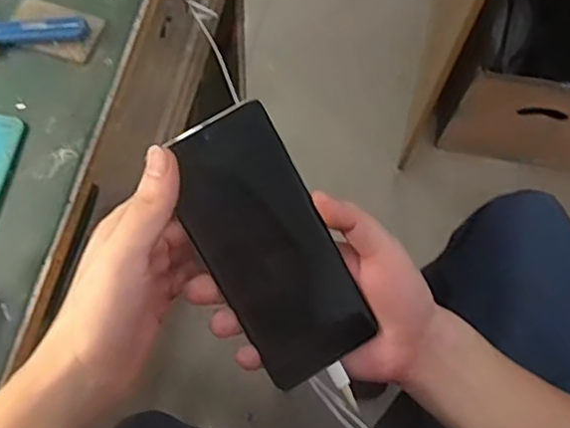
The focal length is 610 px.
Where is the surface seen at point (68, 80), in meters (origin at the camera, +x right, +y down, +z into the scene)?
(-0.139, -0.085, 0.389)

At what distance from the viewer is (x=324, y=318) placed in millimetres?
367

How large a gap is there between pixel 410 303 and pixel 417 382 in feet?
0.181

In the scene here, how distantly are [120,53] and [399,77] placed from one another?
969mm

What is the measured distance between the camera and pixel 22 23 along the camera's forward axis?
1.292 feet

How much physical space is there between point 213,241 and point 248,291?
36 millimetres

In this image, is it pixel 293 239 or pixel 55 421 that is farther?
pixel 293 239

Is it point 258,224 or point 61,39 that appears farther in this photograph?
point 61,39

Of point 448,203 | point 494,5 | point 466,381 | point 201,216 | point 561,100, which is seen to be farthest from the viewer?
point 448,203

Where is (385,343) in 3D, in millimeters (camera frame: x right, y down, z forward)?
(62, 81, 377)

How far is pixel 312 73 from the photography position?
4.051ft

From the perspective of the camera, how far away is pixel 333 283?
367mm

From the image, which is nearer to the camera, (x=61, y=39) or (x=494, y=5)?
(x=61, y=39)

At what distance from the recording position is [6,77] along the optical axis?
38.8cm

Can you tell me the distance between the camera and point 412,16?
1.304 meters

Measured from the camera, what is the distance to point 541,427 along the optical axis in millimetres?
394

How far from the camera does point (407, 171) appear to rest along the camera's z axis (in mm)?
1219

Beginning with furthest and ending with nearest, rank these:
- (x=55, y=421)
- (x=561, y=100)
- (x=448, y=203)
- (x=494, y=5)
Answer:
(x=448, y=203) > (x=561, y=100) > (x=494, y=5) > (x=55, y=421)

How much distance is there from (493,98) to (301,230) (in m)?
0.843

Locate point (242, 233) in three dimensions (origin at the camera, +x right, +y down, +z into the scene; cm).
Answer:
(-2.5, 1.2, 35.0)

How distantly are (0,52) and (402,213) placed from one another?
915mm

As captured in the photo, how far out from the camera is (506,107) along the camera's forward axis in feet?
3.637

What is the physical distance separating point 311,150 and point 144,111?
69.2 cm
